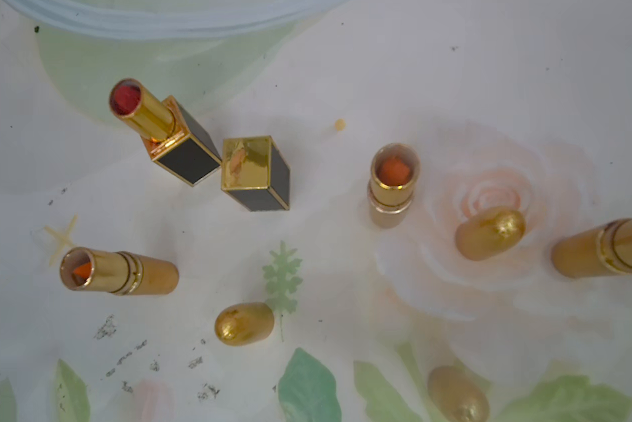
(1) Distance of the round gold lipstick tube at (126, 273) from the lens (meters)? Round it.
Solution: About 0.15 m
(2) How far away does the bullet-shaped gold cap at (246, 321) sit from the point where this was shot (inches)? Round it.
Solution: About 6 in
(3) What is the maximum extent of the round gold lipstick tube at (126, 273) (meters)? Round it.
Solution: About 0.06 m
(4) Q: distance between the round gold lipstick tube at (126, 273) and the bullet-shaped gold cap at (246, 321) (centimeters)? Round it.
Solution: About 6 cm
